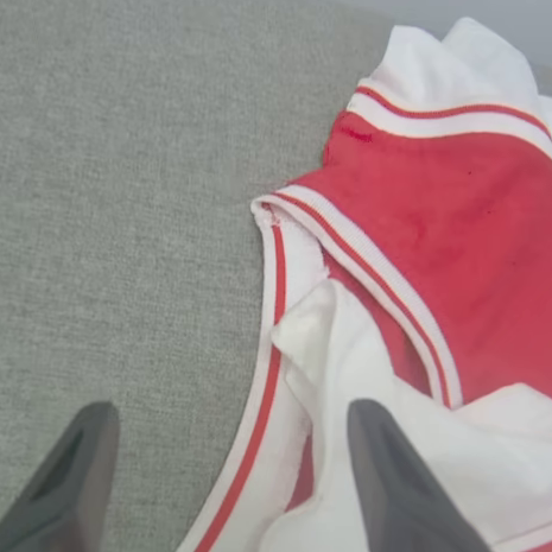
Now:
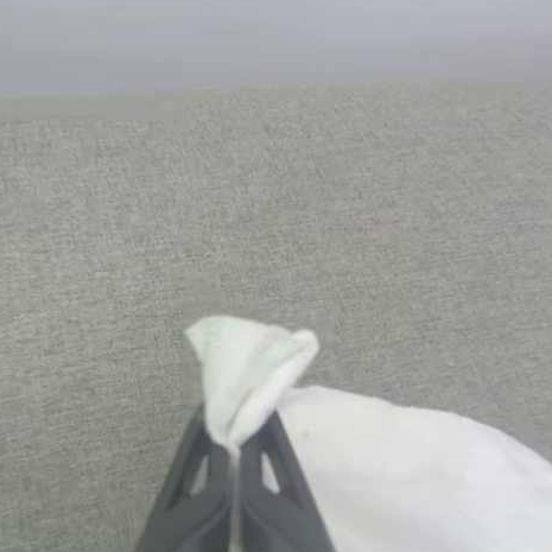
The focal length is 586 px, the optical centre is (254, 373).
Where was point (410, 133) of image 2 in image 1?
out of view
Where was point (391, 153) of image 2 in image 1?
out of view
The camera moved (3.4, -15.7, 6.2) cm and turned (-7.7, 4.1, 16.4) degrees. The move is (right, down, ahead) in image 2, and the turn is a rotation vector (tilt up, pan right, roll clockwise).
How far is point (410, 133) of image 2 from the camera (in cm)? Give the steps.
Same point in image 1: out of view, so can't triangulate
Estimated depth ≈ 26.9 cm
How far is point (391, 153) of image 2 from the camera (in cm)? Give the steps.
Same point in image 1: out of view, so can't triangulate
Estimated depth ≈ 26.0 cm
